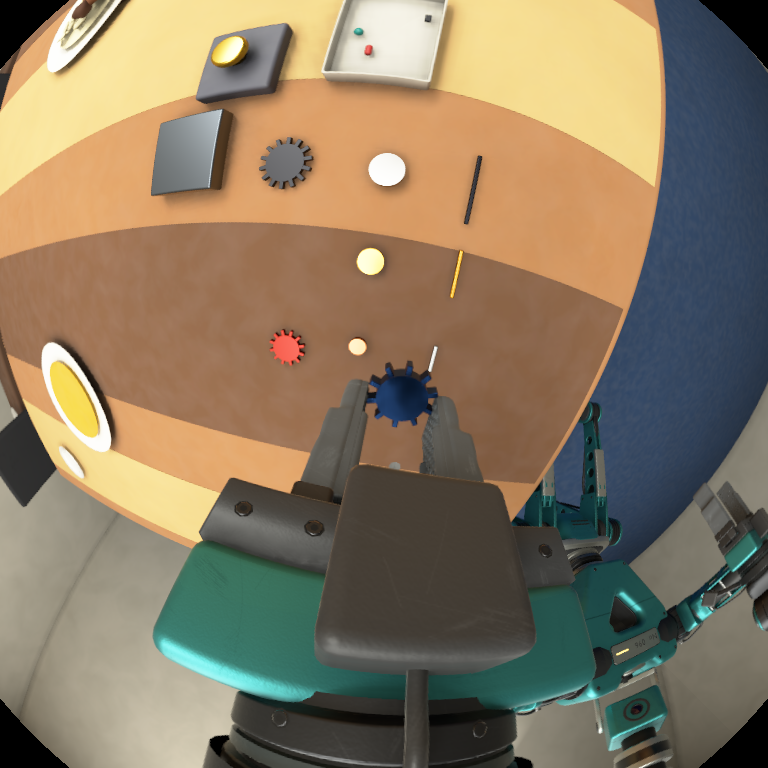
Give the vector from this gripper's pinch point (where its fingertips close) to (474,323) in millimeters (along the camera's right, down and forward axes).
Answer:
(97, -83, 171)

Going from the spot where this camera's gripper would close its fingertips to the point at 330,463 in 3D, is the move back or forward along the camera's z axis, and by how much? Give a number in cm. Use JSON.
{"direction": "back", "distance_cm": 6.3}

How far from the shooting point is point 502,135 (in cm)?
22.0

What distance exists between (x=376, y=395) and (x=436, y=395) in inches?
1.14

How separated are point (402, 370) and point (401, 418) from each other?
0.024 metres

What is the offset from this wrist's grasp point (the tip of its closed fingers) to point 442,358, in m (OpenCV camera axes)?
(0.063, -0.044, 0.196)

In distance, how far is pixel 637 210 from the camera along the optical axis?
9.14 inches

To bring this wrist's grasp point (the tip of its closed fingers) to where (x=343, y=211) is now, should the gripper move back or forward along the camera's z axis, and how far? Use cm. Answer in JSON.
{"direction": "forward", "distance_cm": 11.9}

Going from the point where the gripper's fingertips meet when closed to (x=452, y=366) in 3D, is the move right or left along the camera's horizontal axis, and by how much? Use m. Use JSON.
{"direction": "right", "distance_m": 0.076}

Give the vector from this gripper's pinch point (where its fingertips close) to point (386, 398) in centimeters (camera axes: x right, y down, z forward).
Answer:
(-0.6, -0.7, -1.3)

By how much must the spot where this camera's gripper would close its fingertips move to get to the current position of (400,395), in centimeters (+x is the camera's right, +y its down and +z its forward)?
(0.1, -0.8, -1.4)

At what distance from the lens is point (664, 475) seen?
4.888 ft

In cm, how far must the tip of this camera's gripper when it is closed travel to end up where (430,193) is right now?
23.8

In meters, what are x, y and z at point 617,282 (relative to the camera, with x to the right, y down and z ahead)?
(0.296, -0.129, 0.283)

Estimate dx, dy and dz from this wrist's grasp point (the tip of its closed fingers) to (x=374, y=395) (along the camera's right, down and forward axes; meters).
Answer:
(-0.012, -0.008, -0.009)

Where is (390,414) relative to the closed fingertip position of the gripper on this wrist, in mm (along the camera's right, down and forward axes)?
(-4, 1, -9)

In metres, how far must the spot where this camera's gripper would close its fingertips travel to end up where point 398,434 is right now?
0.263

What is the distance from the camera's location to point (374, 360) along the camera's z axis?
36.0 cm

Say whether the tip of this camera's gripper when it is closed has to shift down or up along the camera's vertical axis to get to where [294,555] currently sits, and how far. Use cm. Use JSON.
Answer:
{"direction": "down", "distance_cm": 2.3}
